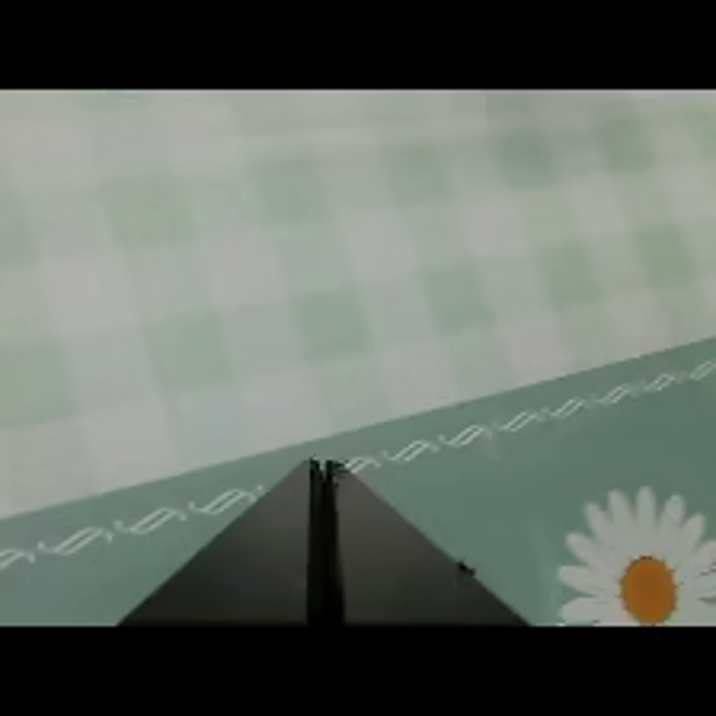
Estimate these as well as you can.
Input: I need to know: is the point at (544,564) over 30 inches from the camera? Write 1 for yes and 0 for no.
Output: 0
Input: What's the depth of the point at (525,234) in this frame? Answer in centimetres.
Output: Its depth is about 45.8 centimetres.
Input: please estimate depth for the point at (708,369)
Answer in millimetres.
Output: That's 481 millimetres.
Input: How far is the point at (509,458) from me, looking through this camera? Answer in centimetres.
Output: Estimated at 42.4 centimetres.
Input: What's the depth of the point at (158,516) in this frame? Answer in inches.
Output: The depth is 14.1 inches.
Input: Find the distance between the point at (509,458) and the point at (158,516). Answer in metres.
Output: About 0.191 metres, straight-line.
